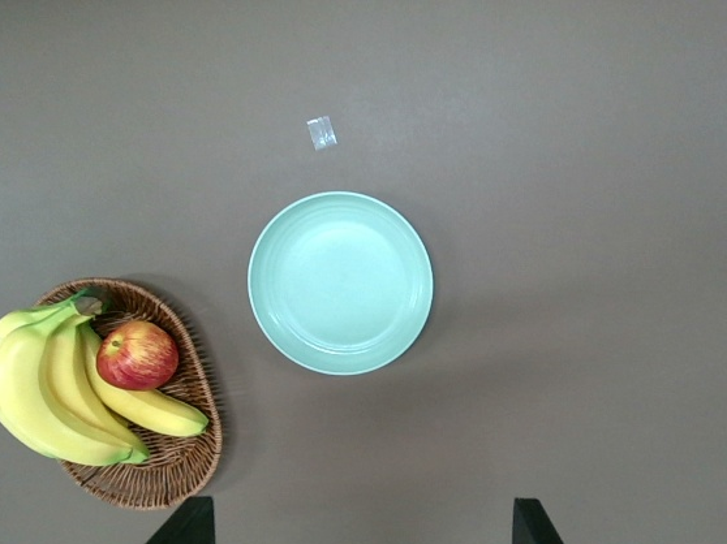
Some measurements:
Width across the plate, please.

0.198 m

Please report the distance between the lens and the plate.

0.557 m

